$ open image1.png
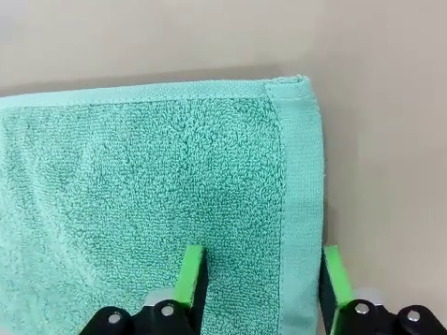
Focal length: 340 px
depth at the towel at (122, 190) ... 16 cm
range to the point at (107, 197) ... 16 cm
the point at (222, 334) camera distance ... 14 cm
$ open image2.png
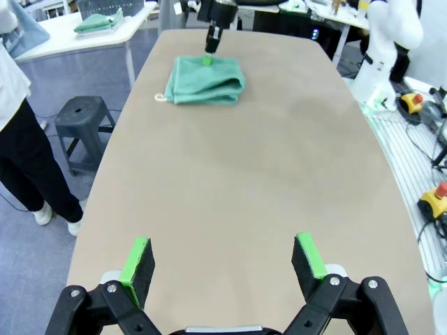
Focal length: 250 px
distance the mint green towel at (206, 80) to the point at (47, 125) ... 187 cm
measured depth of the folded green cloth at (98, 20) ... 82 cm
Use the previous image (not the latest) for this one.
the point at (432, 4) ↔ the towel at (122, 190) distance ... 16 cm
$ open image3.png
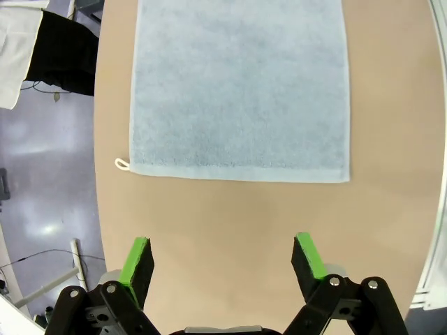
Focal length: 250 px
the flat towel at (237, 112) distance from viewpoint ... 35 cm
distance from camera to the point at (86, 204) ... 163 cm
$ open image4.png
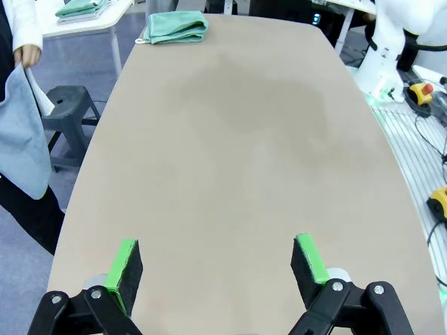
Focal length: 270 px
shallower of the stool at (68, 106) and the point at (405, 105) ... the point at (405, 105)
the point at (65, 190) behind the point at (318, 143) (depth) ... 88 cm
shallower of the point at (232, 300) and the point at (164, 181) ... the point at (232, 300)
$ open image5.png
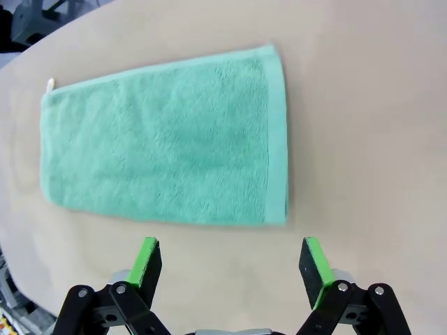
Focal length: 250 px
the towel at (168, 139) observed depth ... 26 cm
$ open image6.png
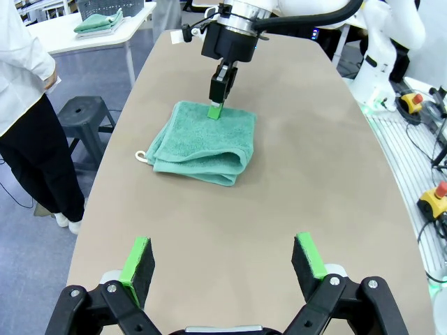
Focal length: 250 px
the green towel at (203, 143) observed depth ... 46 cm
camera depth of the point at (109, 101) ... 197 cm
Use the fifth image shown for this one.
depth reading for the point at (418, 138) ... 19 cm
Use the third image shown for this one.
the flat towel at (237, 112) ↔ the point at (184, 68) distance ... 11 cm
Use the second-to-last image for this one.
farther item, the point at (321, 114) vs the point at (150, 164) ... the point at (150, 164)
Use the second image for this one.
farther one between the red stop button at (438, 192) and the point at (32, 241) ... the point at (32, 241)
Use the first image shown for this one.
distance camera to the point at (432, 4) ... 11 cm
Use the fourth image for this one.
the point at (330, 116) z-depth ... 55 cm
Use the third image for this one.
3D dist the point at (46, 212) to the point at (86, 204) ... 59 cm
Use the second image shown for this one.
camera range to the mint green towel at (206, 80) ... 58 cm
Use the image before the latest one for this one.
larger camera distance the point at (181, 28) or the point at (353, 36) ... the point at (181, 28)
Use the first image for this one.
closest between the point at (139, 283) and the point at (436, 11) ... the point at (436, 11)
